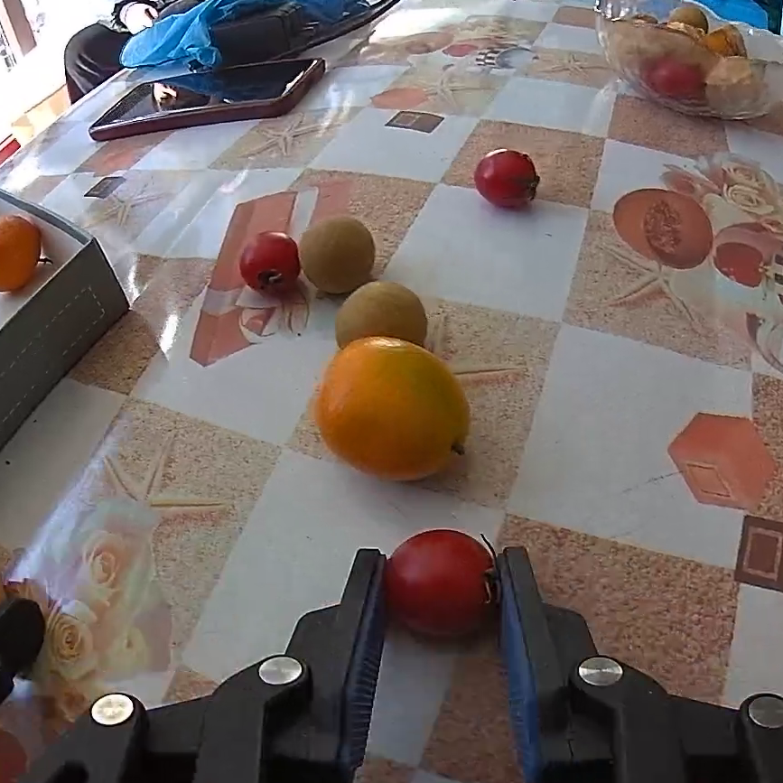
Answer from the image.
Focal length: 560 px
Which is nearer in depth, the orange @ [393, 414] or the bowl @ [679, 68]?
The orange

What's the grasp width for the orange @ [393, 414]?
1.4 inches

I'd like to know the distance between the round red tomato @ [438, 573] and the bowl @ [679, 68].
10.8 inches

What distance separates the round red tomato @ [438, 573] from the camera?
4.3 inches

